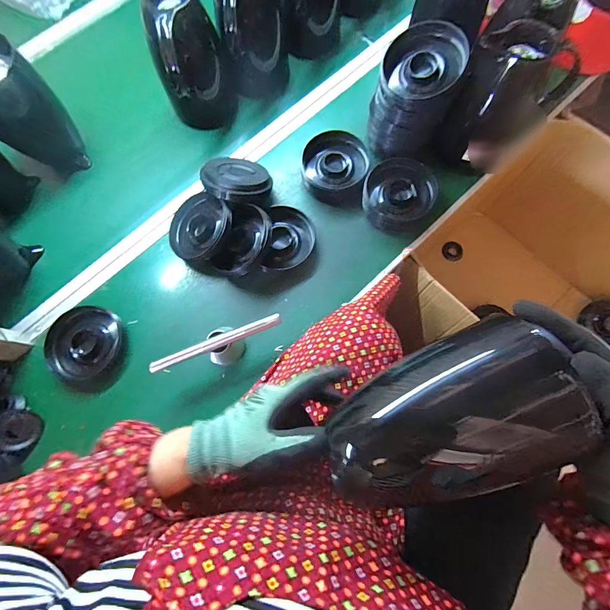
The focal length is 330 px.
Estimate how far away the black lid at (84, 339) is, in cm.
54.9
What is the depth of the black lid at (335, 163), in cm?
60.2
